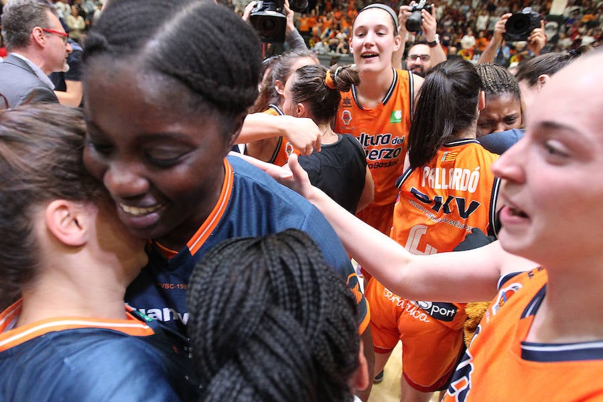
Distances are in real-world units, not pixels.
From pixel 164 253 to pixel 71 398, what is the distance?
13.0 inches

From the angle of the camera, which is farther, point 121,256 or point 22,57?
point 22,57

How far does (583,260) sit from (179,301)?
2.35 ft

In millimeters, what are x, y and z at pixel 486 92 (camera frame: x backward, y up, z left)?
(-1988, 539, -923)

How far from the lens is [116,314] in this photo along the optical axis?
773 millimetres

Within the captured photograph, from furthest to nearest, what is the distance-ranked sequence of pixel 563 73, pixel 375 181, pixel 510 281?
1. pixel 375 181
2. pixel 510 281
3. pixel 563 73

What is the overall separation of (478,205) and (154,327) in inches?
49.0

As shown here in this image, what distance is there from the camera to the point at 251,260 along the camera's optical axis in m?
0.50

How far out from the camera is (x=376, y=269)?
42.4 inches

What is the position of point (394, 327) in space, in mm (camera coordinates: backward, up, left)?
(-1728, -550, -405)

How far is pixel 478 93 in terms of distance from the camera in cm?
167

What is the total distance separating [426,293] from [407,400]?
0.99m

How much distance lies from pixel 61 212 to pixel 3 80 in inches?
71.9

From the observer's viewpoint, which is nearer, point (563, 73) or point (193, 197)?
point (563, 73)

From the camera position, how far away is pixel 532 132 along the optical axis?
573 mm

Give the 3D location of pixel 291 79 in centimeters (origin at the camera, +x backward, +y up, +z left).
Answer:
(-184, 56, 4)

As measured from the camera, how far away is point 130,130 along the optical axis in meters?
0.58

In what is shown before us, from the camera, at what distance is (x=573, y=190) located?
20.2 inches

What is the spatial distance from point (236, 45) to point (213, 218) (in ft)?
1.07

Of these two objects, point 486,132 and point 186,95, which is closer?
point 186,95

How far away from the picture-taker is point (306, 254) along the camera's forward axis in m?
0.52

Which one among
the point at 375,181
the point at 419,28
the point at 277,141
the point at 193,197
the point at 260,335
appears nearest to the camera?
the point at 260,335

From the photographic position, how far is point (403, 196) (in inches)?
71.5
